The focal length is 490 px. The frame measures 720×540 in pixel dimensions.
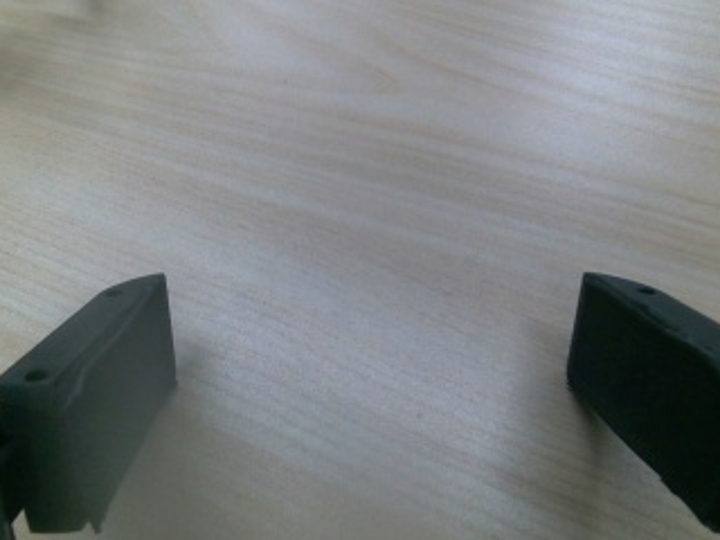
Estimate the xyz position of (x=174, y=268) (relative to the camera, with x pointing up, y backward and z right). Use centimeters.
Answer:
(0.0, -14.0, -5.5)

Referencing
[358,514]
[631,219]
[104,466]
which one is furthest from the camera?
[631,219]

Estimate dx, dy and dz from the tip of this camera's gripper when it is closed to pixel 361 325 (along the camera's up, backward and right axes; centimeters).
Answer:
(-0.6, -2.0, -0.1)

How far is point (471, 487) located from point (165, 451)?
2.92 inches

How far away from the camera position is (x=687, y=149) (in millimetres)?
159

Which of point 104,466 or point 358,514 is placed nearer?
point 104,466

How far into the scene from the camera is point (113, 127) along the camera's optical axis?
0.533ft

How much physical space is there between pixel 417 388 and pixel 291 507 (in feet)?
0.137

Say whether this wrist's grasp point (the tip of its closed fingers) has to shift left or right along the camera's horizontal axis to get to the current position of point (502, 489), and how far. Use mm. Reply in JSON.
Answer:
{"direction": "right", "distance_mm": 32}

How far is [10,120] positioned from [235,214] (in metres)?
0.094

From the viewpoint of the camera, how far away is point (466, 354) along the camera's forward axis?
0.130m

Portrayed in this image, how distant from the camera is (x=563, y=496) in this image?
0.380ft

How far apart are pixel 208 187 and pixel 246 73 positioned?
5.0 centimetres

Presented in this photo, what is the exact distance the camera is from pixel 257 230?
0.145 m

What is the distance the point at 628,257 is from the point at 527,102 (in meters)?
0.061

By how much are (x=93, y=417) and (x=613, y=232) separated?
139 millimetres

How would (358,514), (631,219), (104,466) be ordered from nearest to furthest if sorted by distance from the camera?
(104,466) < (358,514) < (631,219)

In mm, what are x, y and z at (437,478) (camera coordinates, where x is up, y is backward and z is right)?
(-49, -117, 18)

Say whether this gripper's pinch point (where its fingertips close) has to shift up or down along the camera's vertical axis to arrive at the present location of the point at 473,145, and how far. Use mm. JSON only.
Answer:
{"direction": "up", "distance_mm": 48}

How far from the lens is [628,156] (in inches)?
6.18

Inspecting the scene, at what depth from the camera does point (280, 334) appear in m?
0.131

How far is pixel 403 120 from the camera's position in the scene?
164mm

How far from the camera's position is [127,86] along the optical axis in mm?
171

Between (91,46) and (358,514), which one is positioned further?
(91,46)

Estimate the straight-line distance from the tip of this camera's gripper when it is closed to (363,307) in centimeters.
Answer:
2.2

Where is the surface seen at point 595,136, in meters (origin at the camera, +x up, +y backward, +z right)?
(0.043, -0.161, 0.075)

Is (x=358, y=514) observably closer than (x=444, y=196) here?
Yes
